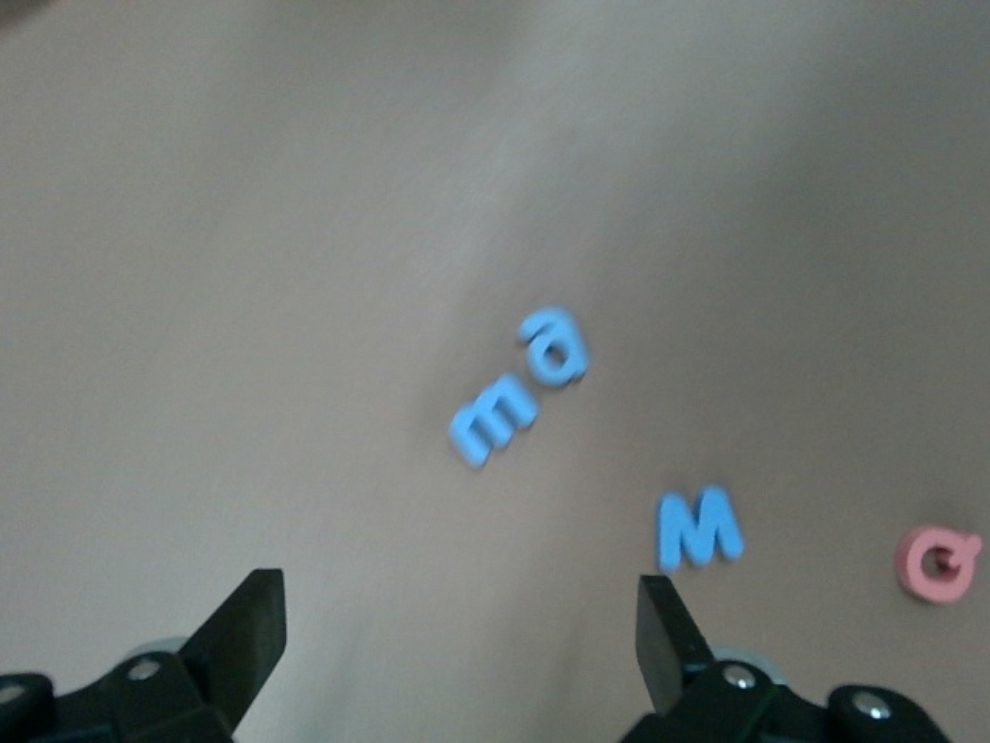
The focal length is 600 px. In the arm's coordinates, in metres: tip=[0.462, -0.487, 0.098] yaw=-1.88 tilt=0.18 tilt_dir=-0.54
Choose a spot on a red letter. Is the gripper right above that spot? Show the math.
Red letter: pixel (938, 561)
Going straight down, the gripper lands at: (468, 537)
Offset right in the image ≈ 0.219 m
Offset up in the image ≈ -0.018 m
Image right, in the arm's axes = (cos(yaw), sin(yaw)) = (cos(-1.88), sin(-1.88)) = (-0.304, -0.953)
Image up, in the arm's axes = (-sin(yaw), cos(yaw)) = (0.953, -0.304)
Move = offset right × image right + offset up × image up = 0.219 × (-0.304, -0.953) + (-0.018) × (0.953, -0.304) = (-0.084, -0.203) m
New position = tip + move = (0.462, -0.487) + (-0.084, -0.203) = (0.378, -0.690) m
Length of the move = √((-0.084)² + (-0.203)²) = 0.220 m
Lined up (within 0.02 m)? 0.220 ≥ 0.02, so no
